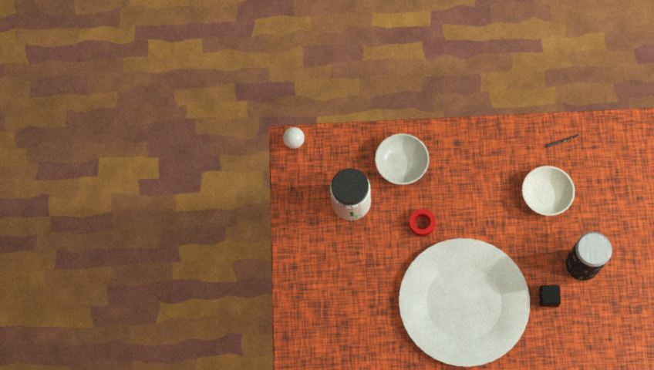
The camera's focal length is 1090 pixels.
The distance between the lens and the plate seen at (464, 302) is 2.10 metres.
The distance between the lens and the block seen at (549, 296) is 2.07 metres.
The distance between the lens and the surface at (552, 102) is 3.16 metres.
The distance between the lens and the surface at (472, 304) is 2.10 metres.
The distance between the lens and the ball seen at (293, 137) is 2.18 metres.
